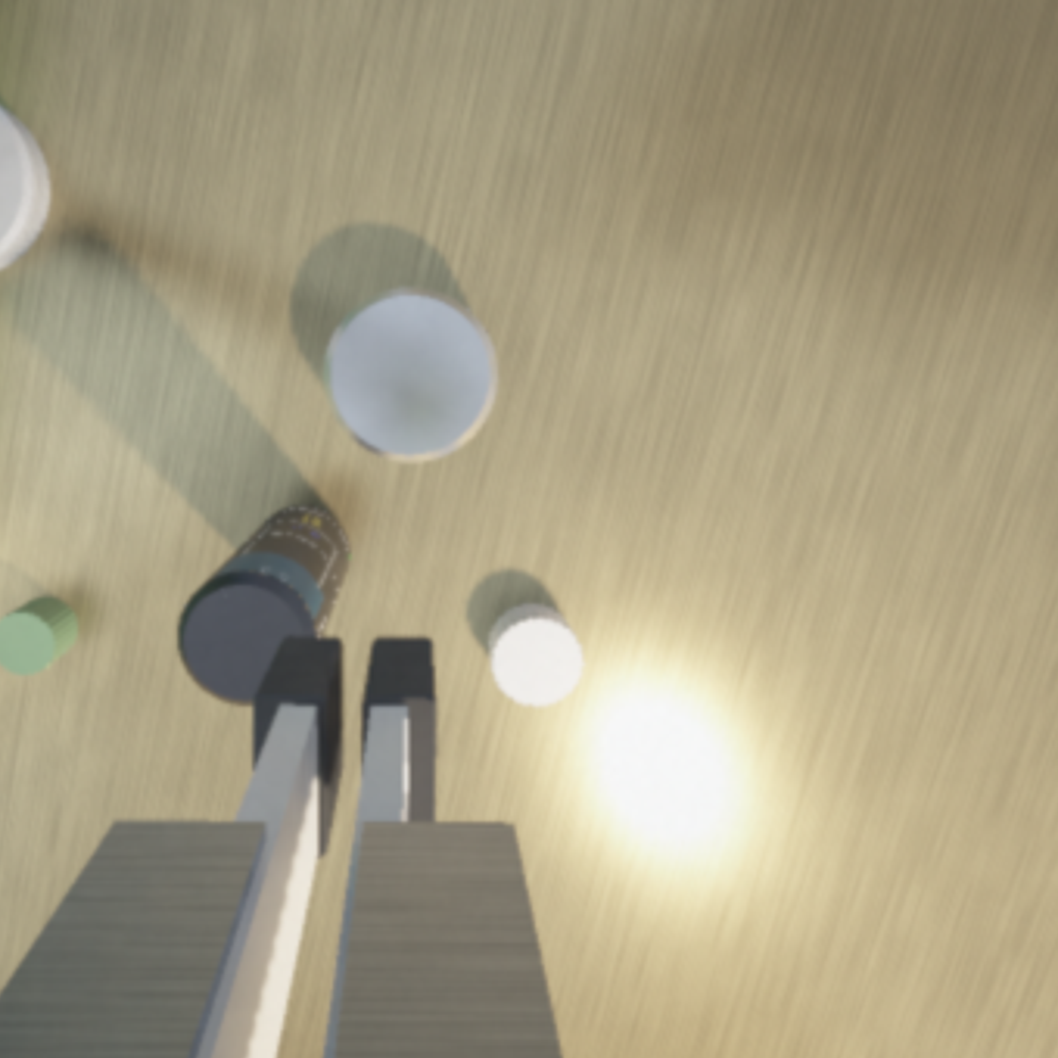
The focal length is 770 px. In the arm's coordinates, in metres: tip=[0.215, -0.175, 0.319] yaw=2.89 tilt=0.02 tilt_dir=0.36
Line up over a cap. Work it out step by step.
Cap: at (533, 655)
Where the gripper would land: (408, 463)
Gap right in the image ≈ 0.065 m
Gap up in the image ≈ -0.097 m
Image right, in the arm's axes = (cos(yaw), sin(yaw)) = (cos(2.89), sin(2.89)) = (-0.969, 0.249)
Image up, in the arm's axes = (-sin(yaw), cos(yaw)) = (-0.249, -0.969)
Move = gap right × image right + gap up × image up = 0.065 × (-0.969, 0.249) + (-0.097) × (-0.249, -0.969) = (-0.039, 0.110) m
New position = tip + move = (0.215, -0.175) + (-0.039, 0.110) = (0.176, -0.065) m
Length of the move = √((-0.039)² + 0.110²) = 0.117 m
Lined up to begin with (within 0.02 m)? 0.117 ≥ 0.02, so no
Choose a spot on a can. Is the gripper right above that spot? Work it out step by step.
Can: at (409, 374)
Where the gripper would land: (408, 463)
Gap right in the image ≈ 0.001 m
Gap up in the image ≈ 0.048 m
Image right, in the arm's axes = (cos(yaw), sin(yaw)) = (cos(2.89), sin(2.89)) = (-0.969, 0.249)
Image up, in the arm's axes = (-sin(yaw), cos(yaw)) = (-0.249, -0.969)
Move = gap right × image right + gap up × image up = 0.001 × (-0.969, 0.249) + 0.048 × (-0.249, -0.969) = (-0.013, -0.046) m
New position = tip + move = (0.215, -0.175) + (-0.013, -0.046) = (0.202, -0.221) m
Length of the move = √((-0.013)² + (-0.046)²) = 0.048 m
Lined up (within 0.02 m)? 0.048 ≥ 0.02, so no
